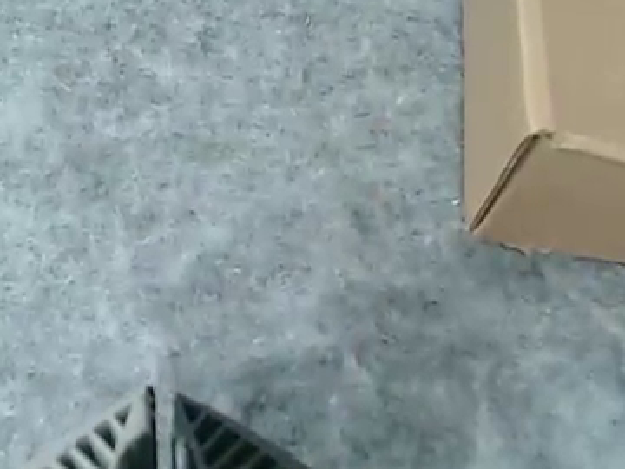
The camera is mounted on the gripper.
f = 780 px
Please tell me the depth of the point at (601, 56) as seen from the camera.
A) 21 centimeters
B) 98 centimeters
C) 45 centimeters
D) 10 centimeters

A

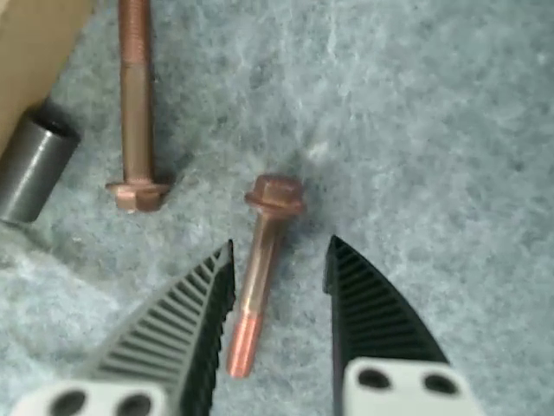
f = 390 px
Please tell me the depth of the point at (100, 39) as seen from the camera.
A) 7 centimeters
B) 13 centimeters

B

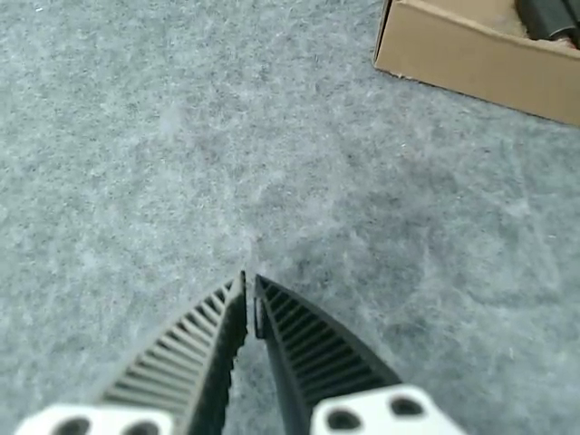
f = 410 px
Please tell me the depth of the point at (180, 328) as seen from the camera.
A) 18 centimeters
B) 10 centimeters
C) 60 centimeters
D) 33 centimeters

B

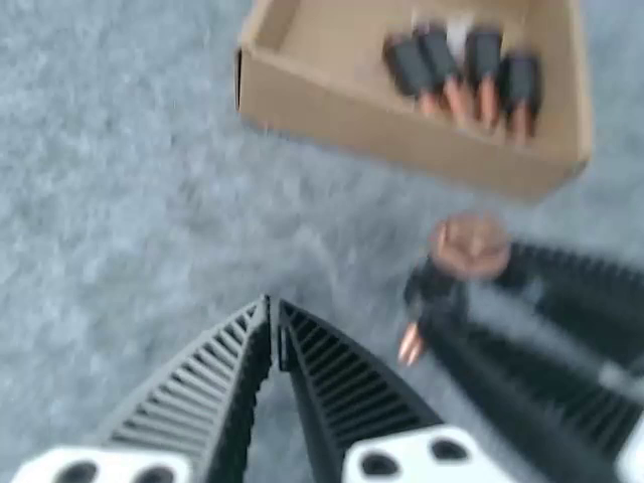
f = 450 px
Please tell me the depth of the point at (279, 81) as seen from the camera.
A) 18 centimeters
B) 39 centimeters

A

